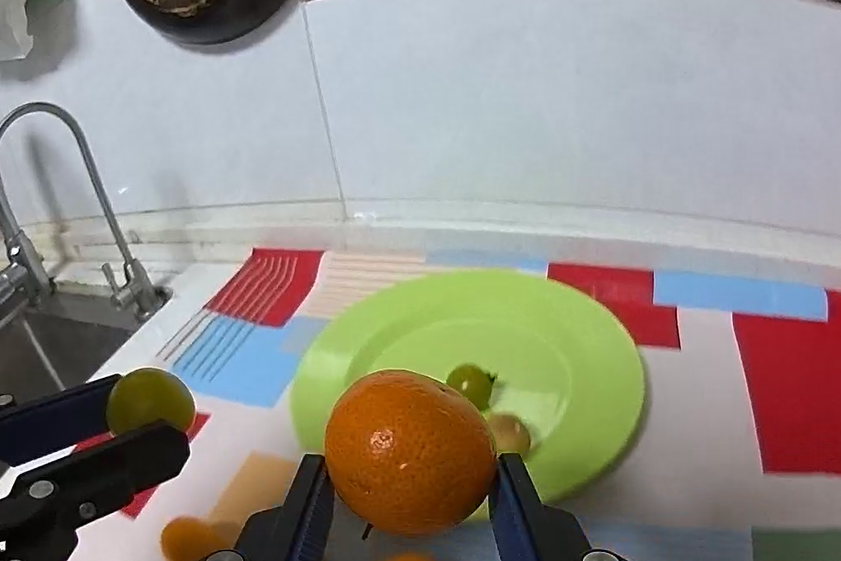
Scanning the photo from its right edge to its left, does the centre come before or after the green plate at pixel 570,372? after
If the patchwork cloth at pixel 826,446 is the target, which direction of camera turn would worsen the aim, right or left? left
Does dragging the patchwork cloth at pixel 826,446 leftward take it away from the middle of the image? no
